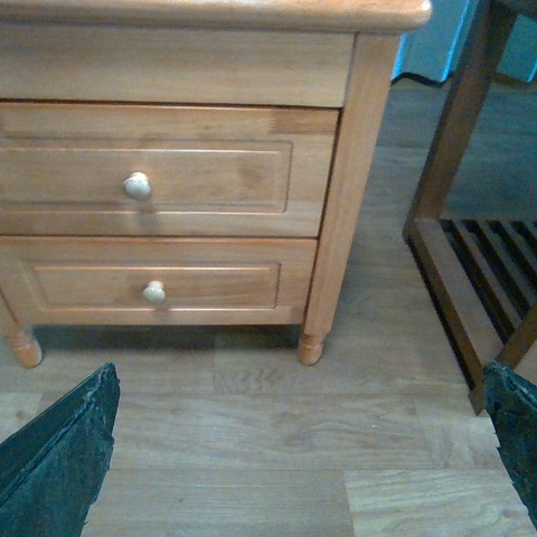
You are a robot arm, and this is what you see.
How far to go forward till I'm level with the drawer at (29, 168)?

around 13.0 inches

How far do I need to slide sideways to line up with the drawer at (29, 168)?

8.7 inches left

